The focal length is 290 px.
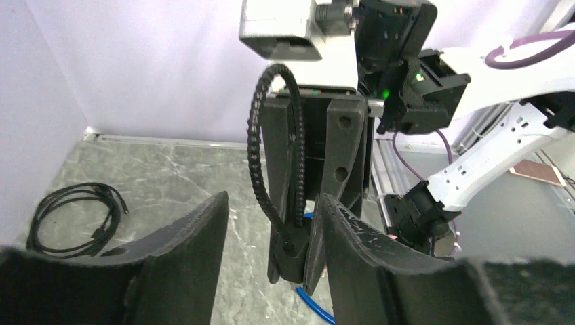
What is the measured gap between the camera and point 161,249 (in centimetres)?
7.7

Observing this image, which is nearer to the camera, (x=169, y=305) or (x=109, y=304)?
(x=109, y=304)

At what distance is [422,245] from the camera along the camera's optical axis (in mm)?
587

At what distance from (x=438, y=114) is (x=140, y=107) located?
2.147 feet

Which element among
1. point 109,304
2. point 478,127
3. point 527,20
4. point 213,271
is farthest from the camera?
point 478,127

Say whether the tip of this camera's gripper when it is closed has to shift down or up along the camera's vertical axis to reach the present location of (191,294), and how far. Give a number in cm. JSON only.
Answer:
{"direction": "down", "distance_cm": 2.3}

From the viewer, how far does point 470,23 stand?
0.58 meters

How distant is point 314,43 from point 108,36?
1.900ft

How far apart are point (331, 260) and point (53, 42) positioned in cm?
72.1

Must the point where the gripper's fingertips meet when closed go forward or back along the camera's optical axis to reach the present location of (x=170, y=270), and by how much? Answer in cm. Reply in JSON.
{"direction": "back", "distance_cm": 7.5}

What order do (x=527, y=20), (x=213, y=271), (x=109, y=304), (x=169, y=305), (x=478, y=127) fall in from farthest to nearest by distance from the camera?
(x=478, y=127) → (x=527, y=20) → (x=213, y=271) → (x=169, y=305) → (x=109, y=304)

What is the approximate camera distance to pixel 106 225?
554mm

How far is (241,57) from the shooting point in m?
0.61

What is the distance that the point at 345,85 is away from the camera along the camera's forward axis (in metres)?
0.19

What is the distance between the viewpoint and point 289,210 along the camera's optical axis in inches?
7.84

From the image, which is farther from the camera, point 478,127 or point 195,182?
point 478,127

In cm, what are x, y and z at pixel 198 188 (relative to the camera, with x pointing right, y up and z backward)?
(-19.4, -5.3, -64.2)

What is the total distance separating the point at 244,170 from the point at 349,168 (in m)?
0.53

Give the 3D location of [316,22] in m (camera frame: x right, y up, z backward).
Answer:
(0.016, 0.076, -0.155)

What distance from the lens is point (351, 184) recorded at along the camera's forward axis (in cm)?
20.9

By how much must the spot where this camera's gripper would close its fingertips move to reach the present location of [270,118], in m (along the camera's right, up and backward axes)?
(-0.004, 0.047, -0.041)

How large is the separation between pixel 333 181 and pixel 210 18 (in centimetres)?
49.7

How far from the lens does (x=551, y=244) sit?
659 mm

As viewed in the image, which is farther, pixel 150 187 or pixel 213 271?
pixel 150 187

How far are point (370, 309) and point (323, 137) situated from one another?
0.474 feet

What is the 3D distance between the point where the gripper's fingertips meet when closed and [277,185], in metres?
0.05

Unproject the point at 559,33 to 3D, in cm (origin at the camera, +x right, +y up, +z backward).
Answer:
(28.2, 13.6, -30.1)
